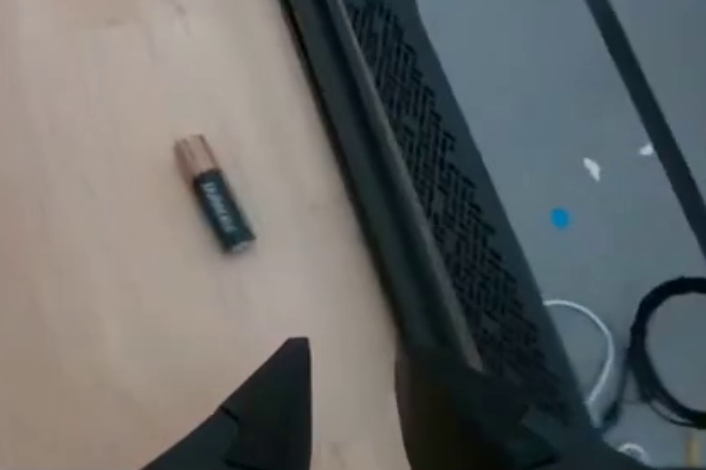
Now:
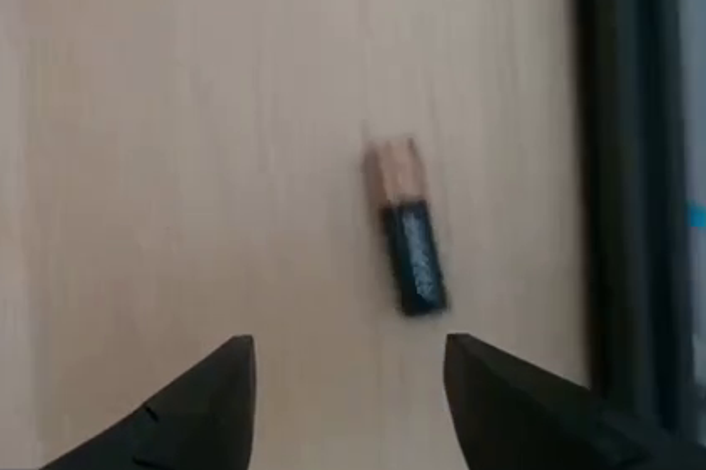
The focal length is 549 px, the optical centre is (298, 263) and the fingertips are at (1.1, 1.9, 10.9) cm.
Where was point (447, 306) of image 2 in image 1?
[254, 236]
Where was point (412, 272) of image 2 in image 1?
[219, 220]
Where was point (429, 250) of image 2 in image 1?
[229, 202]
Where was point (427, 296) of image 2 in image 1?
[234, 233]
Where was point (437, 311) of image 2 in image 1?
[249, 243]
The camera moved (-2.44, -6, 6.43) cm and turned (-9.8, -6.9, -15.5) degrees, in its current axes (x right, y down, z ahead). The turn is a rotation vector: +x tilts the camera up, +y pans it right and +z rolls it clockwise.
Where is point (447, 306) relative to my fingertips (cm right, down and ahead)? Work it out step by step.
Same point in image 1: (254, 236)
Lens distortion: small
Without the rotation = (254, 236) rotated by (9.8, 6.9, 15.5) degrees = (341, 139)
Disparity in y = 139 - 306 = -167 px
Pixels from centre = 139 - 263 = -124 px
Depth = (focal length × move down - pixels from centre × move ahead) / disparity = (549 × (-6) - (-124) × 6.43) / (-167) = (-3294 - (-797.32)) / (-167) = -2496.68 / (-167) = 15.0 cm
Right of the camera = (x - centre x) × depth / focal length = (447 - 298) × 15.0 / 549 = 4.1 cm
Down from the camera = (y - centre y) × depth / focal length = (306 - 263) × 15.0 / 549 = 1.2 cm
Offset = (right, down, depth) - fingertips = (4.1, 1.2, 15.0) - (1.1, 1.9, 10.9) = (3.0, -0.7, 4.1) cm
Between the fingers? no
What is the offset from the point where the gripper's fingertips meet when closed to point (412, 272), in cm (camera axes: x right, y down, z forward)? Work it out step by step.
Same point in image 1: (219, 220)
Lens distortion: small
Without the rotation = (219, 220) rotated by (9.8, 6.9, 15.5) degrees = (311, 114)
Disparity in y = 114 - 272 = -158 px
Pixels from centre = 114 - 263 = -149 px
Depth = (focal length × move down - pixels from centre × move ahead) / disparity = (549 × (-6) - (-149) × 6.43) / (-158) = (-3294 - (-958.07)) / (-158) = -2335.93 / (-158) = 14.8 cm
Right of the camera = (x - centre x) × depth / focal length = (412 - 298) × 14.8 / 549 = 3.1 cm
Down from the camera = (y - centre y) × depth / focal length = (272 - 263) × 14.8 / 549 = 0.2 cm
Offset = (right, down, depth) - fingertips = (3.1, 0.2, 14.8) - (1.1, 1.9, 10.9) = (2.0, -1.7, 3.9) cm
Between the fingers? no
